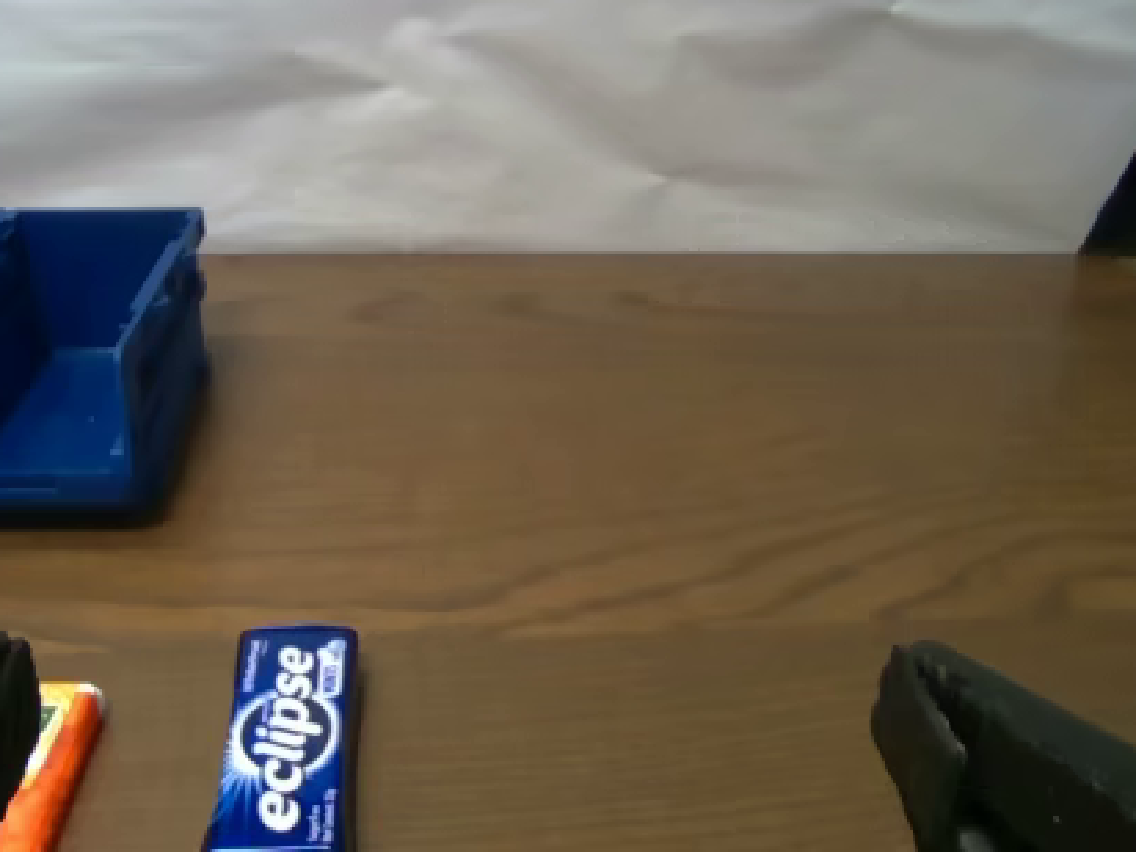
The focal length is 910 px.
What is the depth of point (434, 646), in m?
0.320
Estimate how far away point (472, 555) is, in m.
0.361
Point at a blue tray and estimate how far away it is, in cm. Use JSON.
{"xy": [31, 370], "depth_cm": 45.6}
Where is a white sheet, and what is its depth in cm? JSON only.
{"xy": [500, 51], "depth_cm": 55.1}
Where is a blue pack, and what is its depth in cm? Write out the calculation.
Position in the image: (279, 740)
Edges: (227, 738), (354, 738)
Size in pixels = 354 − 227 = 127 px
Actual size ≈ 3.6 cm
Depth = focal length × actual size ÷ size in pixels = 910 × 3.6 ÷ 127 = 25.8 cm
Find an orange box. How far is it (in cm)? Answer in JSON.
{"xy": [53, 756], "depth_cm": 9.1}
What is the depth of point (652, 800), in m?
0.270
